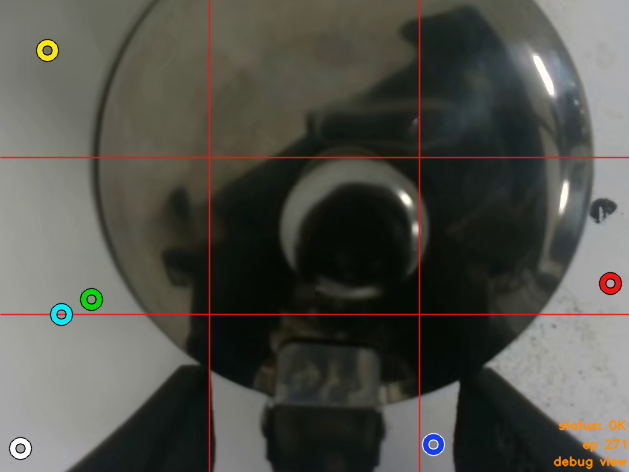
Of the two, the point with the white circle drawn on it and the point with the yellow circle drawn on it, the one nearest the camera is the point with the yellow circle drawn on it.
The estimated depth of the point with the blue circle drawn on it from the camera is 196 mm.
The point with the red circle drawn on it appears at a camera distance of 179 mm.
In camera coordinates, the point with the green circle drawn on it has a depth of 187 mm.
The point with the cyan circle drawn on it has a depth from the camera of 189 mm.
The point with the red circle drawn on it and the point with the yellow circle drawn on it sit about 209 mm from each other.
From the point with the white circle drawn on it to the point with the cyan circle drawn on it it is 60 mm.
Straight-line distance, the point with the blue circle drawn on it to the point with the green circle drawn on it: 139 mm.
